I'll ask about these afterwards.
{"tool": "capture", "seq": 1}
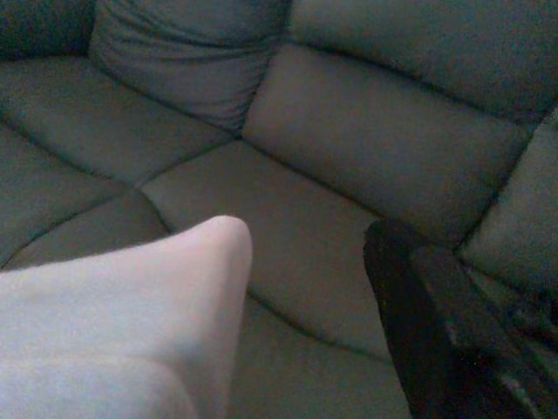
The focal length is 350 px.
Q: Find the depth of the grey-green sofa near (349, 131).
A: 636 mm
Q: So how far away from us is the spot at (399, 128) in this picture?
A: 611 mm
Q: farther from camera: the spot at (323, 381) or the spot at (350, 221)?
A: the spot at (350, 221)
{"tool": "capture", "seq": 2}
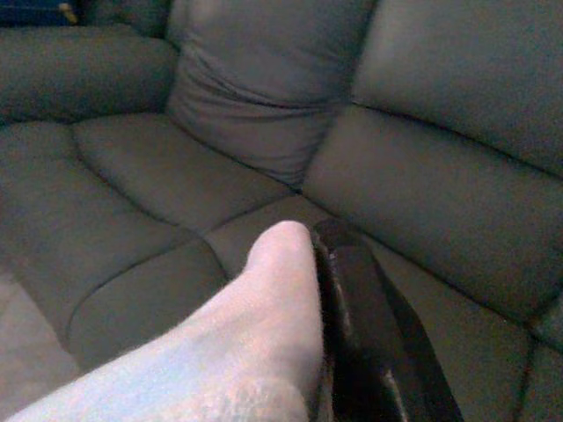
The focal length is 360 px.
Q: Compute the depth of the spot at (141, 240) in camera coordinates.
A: 576 mm
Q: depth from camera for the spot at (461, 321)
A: 554 mm
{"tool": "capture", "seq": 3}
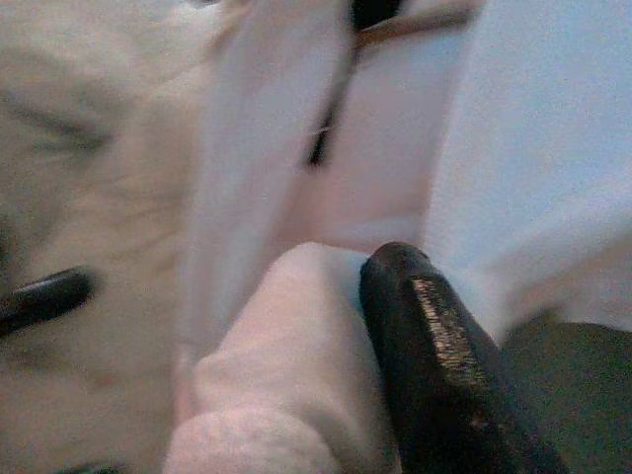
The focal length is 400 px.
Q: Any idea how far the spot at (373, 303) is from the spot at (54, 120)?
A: 904 mm
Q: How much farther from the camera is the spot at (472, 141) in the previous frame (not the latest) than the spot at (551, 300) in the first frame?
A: 105 mm
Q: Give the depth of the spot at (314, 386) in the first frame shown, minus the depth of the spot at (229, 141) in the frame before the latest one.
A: -416 mm
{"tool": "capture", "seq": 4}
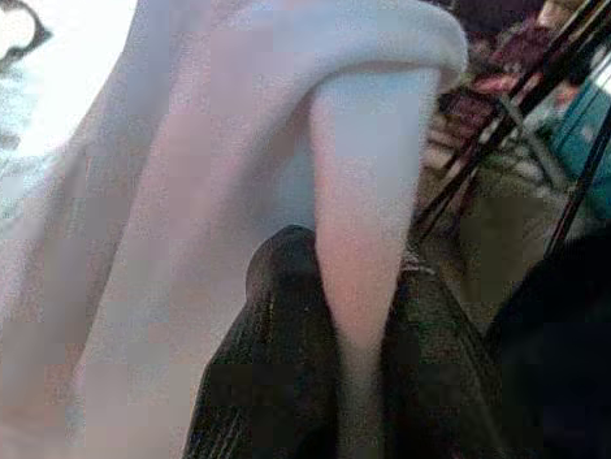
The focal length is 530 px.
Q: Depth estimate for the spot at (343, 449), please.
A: 63 mm
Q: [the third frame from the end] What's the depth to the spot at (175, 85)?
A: 952 mm
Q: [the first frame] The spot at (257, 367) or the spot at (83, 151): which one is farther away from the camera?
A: the spot at (83, 151)
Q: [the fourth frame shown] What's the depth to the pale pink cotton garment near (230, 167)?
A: 95 mm
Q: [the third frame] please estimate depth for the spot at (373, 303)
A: 75 mm
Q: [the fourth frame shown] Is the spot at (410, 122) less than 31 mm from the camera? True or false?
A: false
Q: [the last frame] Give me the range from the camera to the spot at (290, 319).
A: 62 mm
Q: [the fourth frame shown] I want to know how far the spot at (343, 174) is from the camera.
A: 69 mm
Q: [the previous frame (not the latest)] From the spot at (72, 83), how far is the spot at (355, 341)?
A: 956 mm
